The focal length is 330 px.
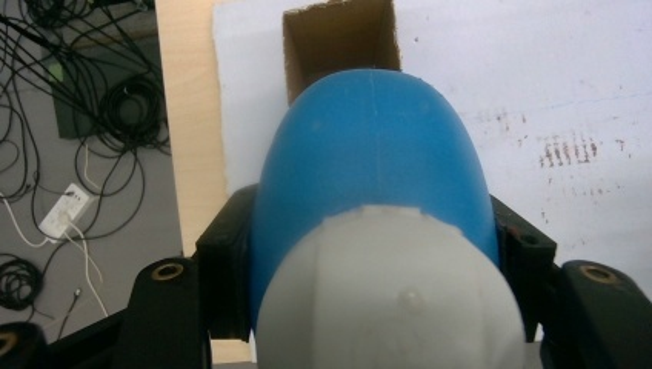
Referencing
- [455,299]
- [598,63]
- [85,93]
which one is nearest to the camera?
[455,299]

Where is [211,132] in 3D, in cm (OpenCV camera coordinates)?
(-16.8, -7.6, 48.7)

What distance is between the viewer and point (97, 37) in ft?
3.855

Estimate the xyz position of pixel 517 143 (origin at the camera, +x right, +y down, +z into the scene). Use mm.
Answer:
(249, -54, 434)

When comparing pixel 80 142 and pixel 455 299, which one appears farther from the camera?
pixel 80 142

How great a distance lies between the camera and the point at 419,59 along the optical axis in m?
0.445

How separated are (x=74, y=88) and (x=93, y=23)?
239 mm

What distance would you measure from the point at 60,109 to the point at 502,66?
1.422 metres

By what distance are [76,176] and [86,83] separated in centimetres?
33.6

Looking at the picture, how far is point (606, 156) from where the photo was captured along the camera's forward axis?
42.5 cm

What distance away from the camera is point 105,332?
0.203ft

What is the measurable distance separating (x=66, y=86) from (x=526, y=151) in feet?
4.728

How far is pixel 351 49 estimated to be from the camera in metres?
0.380

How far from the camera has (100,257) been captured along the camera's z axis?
3.967ft

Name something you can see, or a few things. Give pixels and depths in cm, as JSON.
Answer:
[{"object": "white cap", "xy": [392, 292], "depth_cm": 4.9}]

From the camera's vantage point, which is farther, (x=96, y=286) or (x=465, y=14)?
(x=96, y=286)

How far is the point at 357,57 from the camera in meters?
0.398

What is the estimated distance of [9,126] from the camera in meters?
1.248
